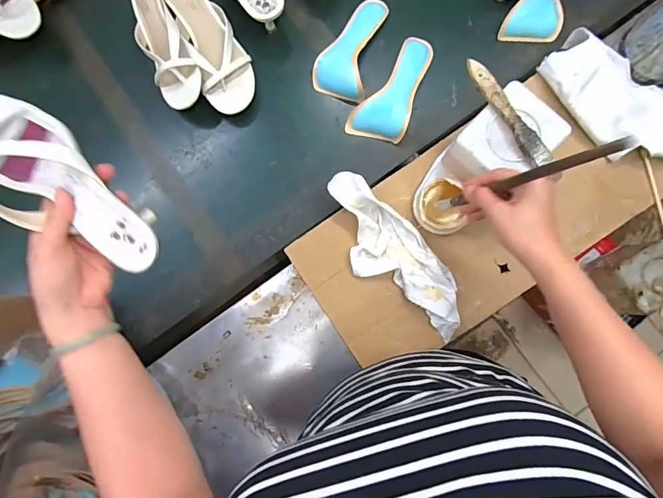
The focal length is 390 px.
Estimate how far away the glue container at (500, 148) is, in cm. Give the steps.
Endpoints: (419, 225), (545, 103)
Physical size ~ 23.5 cm
Apparent size = sqrt((545 - 419)**2 + (225 - 103)**2) = 175 px
Distance = focal length * physical size / apparent size = 390 * 23.5 / 175 = 52.4 cm
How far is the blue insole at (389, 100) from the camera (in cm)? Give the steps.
Endpoints: (409, 37), (372, 138)
Physical size ~ 16.8 cm
Apparent size = sqrt((409 - 372)**2 + (138 - 37)**2) = 108 px
Distance = focal length * physical size / apparent size = 390 * 16.8 / 108 = 60.7 cm
